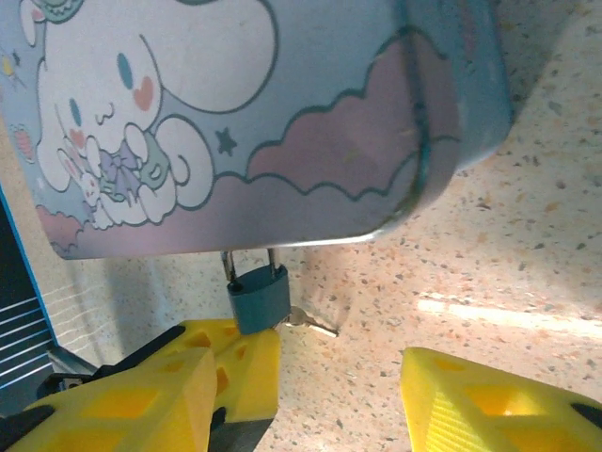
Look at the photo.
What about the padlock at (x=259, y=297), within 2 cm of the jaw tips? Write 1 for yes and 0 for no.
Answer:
0
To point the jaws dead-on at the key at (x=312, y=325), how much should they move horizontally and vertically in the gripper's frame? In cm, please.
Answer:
Right: 0.3 cm, down: 5.0 cm
